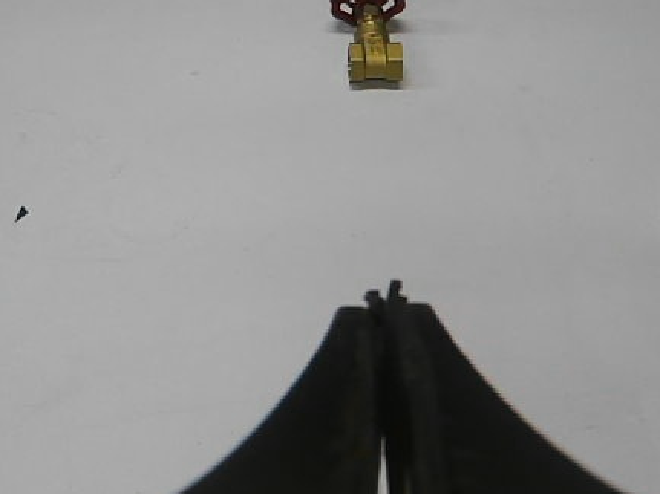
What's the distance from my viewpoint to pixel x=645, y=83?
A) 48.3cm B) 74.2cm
A)
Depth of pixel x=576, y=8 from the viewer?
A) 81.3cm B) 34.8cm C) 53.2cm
C)
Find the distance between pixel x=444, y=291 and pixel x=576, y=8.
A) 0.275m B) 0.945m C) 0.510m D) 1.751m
A)
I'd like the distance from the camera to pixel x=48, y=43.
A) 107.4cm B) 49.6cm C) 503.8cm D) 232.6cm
B)
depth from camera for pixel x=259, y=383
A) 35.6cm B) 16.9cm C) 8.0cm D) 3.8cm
A)
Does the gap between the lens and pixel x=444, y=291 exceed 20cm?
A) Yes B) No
A)
